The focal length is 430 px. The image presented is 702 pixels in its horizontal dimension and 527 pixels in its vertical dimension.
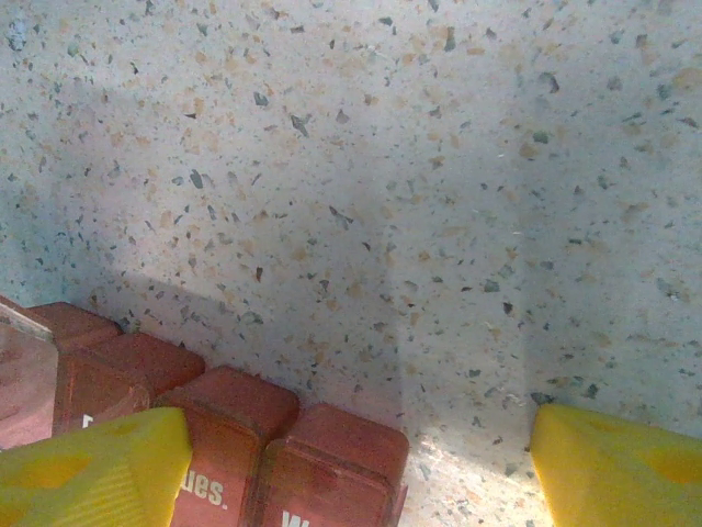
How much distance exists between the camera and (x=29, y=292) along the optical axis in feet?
0.443

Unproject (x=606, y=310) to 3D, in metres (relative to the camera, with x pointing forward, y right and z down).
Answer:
(0.086, 0.051, 0.009)

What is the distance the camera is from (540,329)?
0.090m

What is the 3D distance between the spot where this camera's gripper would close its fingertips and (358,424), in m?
0.008

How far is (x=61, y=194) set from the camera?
12.5cm

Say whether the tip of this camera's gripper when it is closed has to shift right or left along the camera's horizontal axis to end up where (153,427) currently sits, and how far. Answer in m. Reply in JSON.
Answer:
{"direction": "left", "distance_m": 0.038}

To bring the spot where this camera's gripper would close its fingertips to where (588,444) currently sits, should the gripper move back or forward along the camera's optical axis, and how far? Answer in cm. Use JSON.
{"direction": "back", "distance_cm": 2.0}

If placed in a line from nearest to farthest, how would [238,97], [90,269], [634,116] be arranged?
[634,116] < [238,97] < [90,269]

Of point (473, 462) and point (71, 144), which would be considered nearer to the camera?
point (473, 462)

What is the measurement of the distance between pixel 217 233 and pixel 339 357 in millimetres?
45

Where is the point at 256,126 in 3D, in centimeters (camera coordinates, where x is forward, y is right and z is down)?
(10.4, -2.3, -3.4)

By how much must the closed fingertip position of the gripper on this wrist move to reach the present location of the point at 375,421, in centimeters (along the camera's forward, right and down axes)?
(1.1, 0.4, 0.3)

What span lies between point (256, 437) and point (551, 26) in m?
0.102

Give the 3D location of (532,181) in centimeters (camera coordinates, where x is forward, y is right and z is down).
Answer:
(8.7, 3.7, -1.8)

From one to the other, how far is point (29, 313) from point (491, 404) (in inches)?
4.50

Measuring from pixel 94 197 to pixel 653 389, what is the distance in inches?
5.74

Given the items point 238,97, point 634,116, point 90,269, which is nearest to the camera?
point 634,116

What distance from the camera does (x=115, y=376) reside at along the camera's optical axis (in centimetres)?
9.9

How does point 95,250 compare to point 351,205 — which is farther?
point 95,250

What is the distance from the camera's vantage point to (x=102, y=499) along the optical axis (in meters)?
0.063

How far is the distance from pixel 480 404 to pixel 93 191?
0.388 feet

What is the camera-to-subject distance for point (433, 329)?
0.097 meters

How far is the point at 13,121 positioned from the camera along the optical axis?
12.7cm

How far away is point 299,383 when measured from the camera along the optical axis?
0.359ft

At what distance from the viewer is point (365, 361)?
0.338ft
